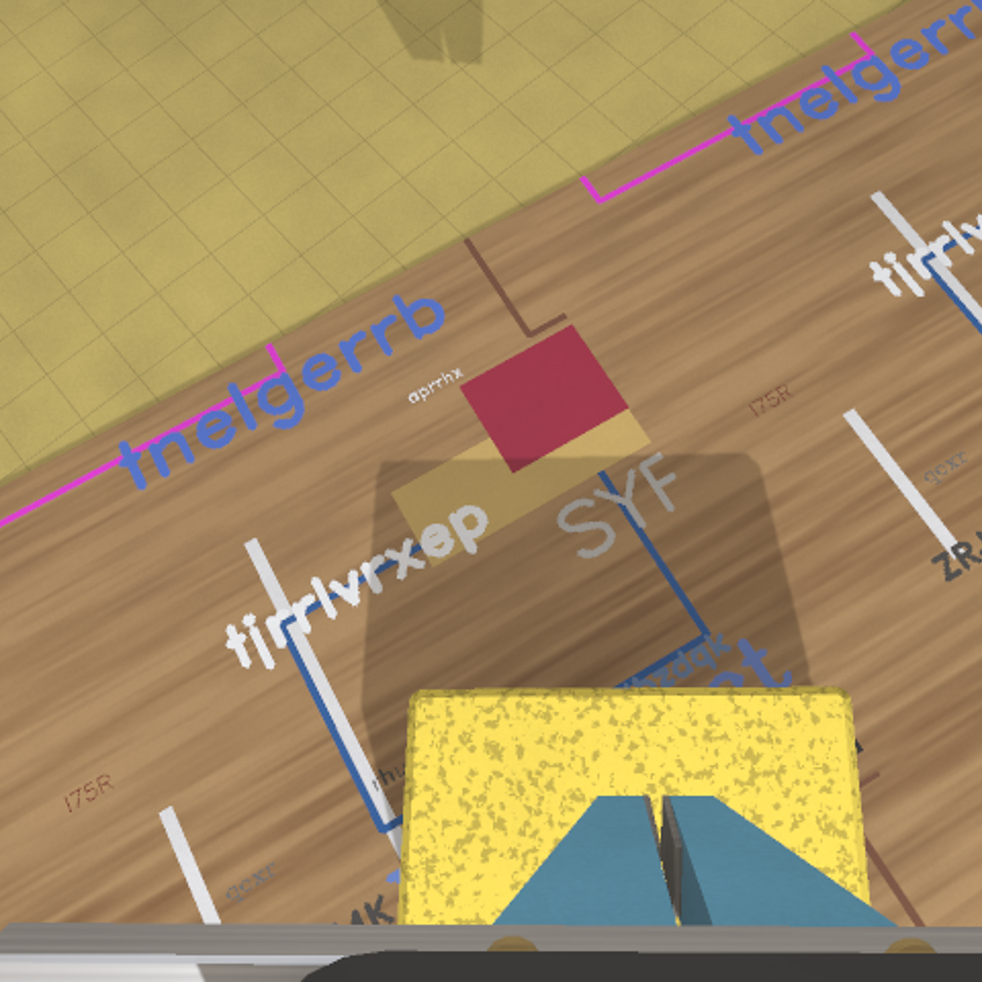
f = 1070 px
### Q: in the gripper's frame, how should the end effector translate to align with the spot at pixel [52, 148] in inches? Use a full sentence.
To line the gripper up with the spot at pixel [52, 148], it should move 6.5 inches to the left and 4.8 inches up.

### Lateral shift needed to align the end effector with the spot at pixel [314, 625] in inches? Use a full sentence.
To be in line with the spot at pixel [314, 625], the fingertips should slide 2.8 inches to the left.

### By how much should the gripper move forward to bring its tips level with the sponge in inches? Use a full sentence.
The along-axis distance from the fingertips to the sponge works out to 2.8 inches.

